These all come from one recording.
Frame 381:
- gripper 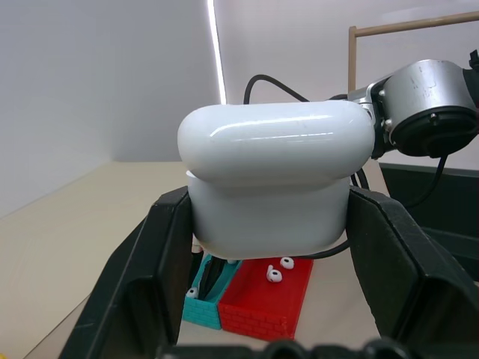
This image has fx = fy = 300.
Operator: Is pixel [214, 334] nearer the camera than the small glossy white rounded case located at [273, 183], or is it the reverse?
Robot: The small glossy white rounded case located at [273, 183]
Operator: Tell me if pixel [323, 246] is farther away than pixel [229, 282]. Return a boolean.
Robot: False
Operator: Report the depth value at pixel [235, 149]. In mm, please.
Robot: 72 mm
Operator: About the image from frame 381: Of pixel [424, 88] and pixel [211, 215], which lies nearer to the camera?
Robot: Pixel [211, 215]
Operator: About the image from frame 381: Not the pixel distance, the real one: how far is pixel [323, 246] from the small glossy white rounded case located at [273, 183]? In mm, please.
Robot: 29 mm
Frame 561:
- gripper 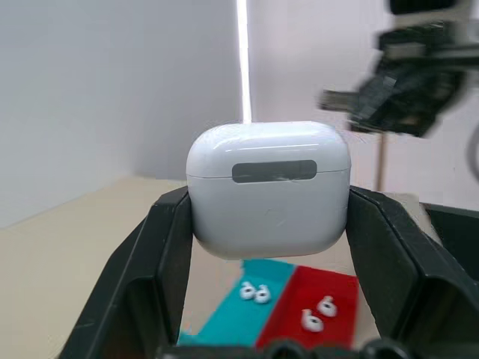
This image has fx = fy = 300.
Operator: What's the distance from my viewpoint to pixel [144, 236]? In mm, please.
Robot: 69 mm
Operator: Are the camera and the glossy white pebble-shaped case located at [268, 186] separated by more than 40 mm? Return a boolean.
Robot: True
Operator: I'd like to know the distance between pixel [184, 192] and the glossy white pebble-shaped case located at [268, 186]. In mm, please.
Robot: 28 mm
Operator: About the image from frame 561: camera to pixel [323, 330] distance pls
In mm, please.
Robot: 301 mm
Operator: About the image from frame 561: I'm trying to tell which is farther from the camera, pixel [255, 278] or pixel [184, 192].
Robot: Pixel [255, 278]
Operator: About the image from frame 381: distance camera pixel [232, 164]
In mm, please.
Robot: 74 mm
